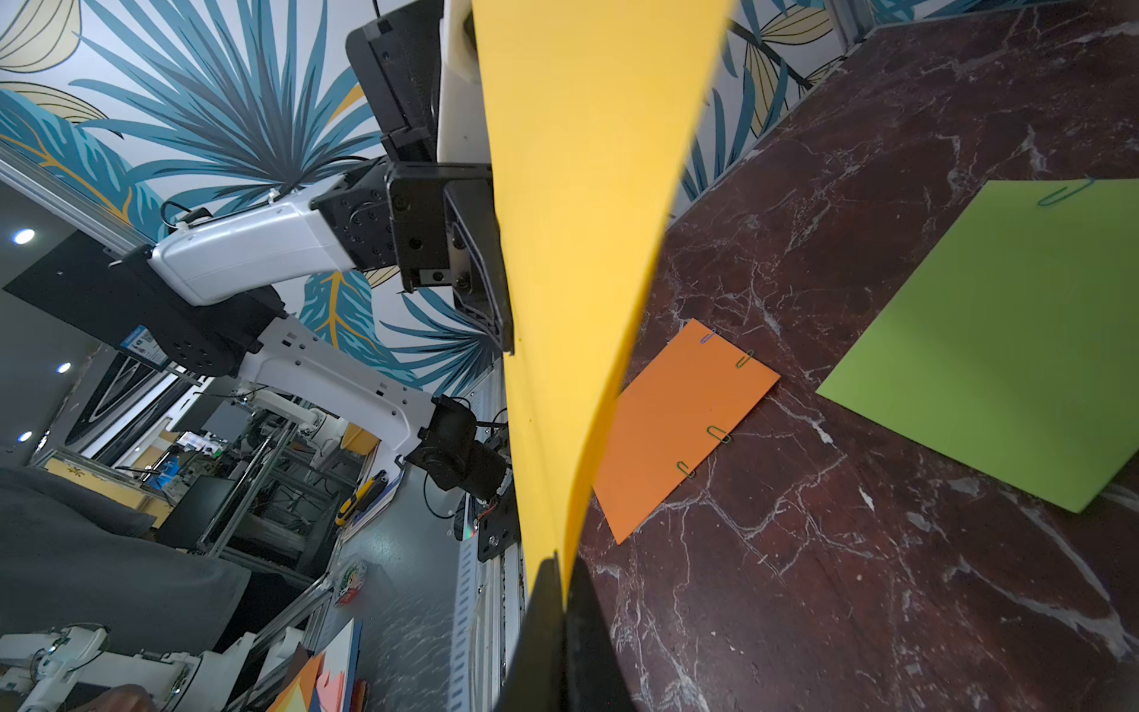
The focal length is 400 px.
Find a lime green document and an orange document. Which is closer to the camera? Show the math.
Lime green document: at (998, 344), depth: about 26.3 cm
Orange document: at (672, 425), depth: about 41.9 cm
Compare the depths: 26.3 < 41.9
Closer to the camera: lime green document
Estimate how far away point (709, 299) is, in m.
0.49
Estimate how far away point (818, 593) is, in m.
0.26
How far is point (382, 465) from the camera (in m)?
0.95
